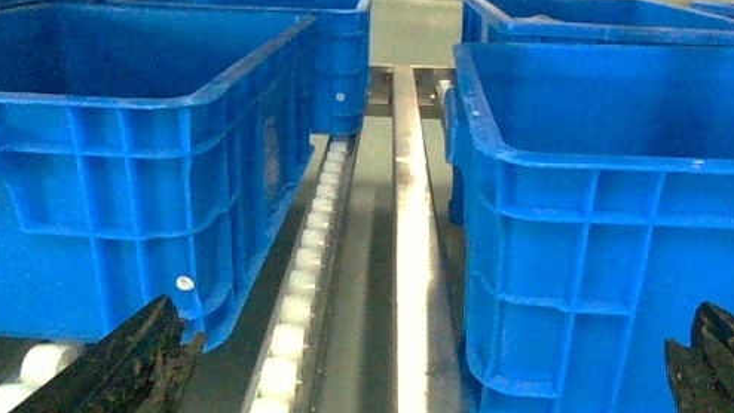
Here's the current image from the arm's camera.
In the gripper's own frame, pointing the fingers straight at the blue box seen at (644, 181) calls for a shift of 10.3 cm right and 6.1 cm down.
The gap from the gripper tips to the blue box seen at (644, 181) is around 19.3 cm.
